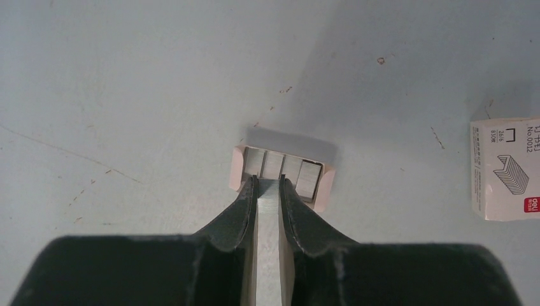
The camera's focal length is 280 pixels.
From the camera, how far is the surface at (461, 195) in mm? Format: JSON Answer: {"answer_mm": 169}
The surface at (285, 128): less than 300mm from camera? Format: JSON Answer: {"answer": true}
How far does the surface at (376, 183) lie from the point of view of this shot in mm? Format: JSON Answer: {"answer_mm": 178}
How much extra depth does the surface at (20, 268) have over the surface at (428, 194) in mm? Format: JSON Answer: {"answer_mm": 92}
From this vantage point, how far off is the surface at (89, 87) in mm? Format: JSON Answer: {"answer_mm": 203}
